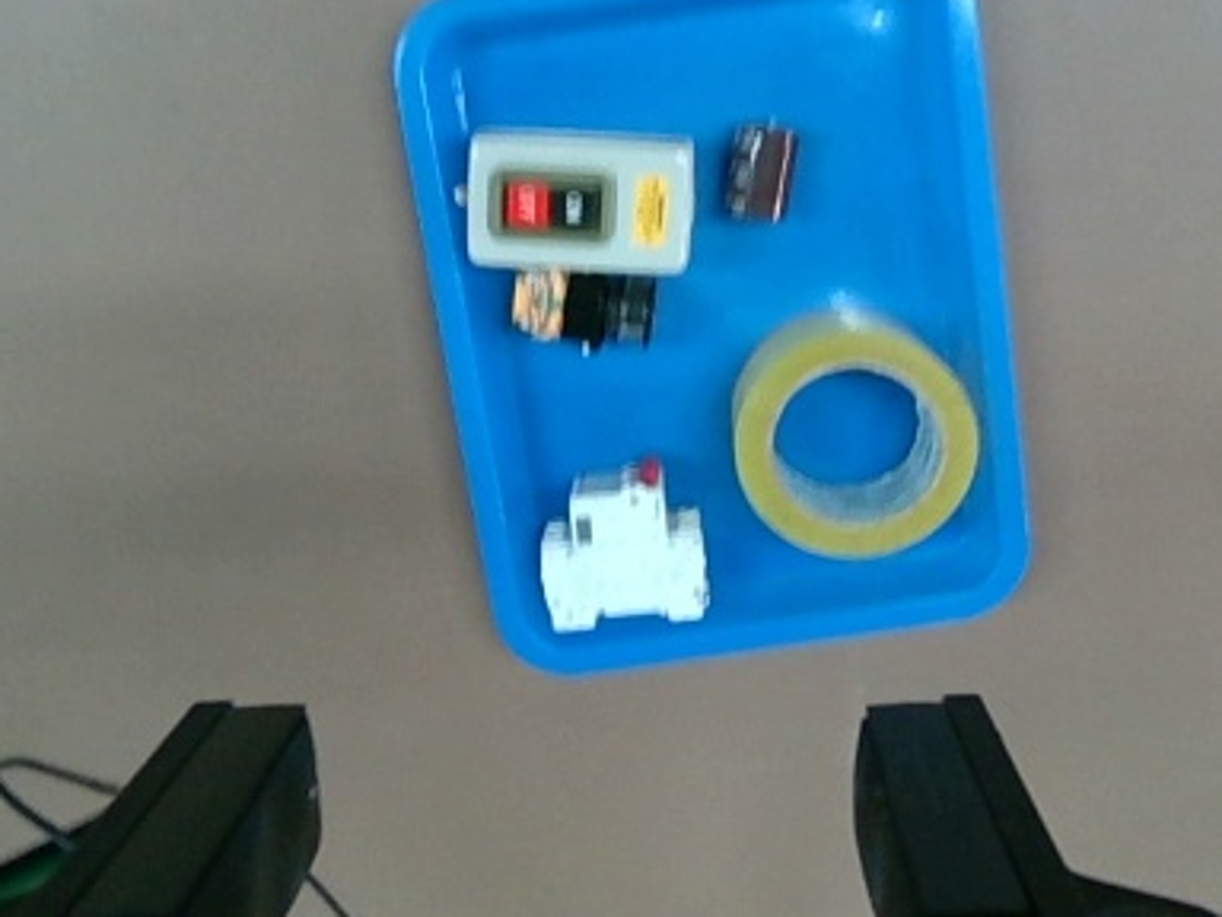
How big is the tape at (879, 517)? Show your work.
Actual span ≈ 11.9 cm
Edges: (759, 347), (939, 527)
Span in the image = √((939 - 759)² + (527 - 347)²) = 255 px
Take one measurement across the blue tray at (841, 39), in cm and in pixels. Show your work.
Actual span ≈ 26.2 cm
Edges: (445, 345), (1002, 259)
Span in the image = √((1002 - 445)² + (345 - 259)²) = 564 px
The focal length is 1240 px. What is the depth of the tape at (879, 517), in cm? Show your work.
Depth = focal length · actual span / span in the image = 1240 · 11.9 / 255 = 57.9 cm
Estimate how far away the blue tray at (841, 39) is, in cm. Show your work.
Depth = focal length · actual span / span in the image = 1240 · 26.2 / 564 = 57.6 cm
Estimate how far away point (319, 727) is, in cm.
64.6
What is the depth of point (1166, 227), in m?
0.598
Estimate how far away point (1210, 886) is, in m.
0.666
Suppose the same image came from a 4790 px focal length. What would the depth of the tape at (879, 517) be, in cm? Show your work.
Depth = focal length · actual span / span in the image = 4790 · 11.9 / 255 = 223.5 cm
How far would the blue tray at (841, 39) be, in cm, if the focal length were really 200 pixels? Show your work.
Depth = focal length · actual span / span in the image = 200 · 26.2 / 564 = 9.3 cm
